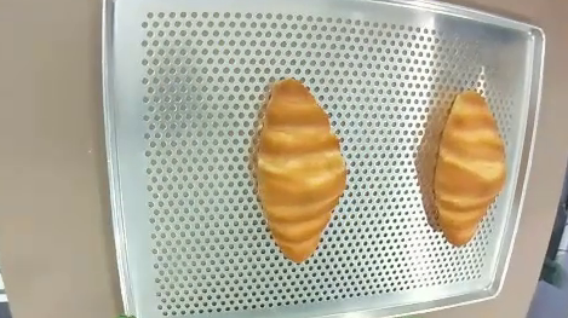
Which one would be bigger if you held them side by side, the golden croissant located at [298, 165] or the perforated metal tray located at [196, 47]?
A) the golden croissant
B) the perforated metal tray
B
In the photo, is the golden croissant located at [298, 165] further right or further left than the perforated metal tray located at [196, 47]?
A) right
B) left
A
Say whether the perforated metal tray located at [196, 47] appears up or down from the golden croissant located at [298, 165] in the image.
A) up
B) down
A
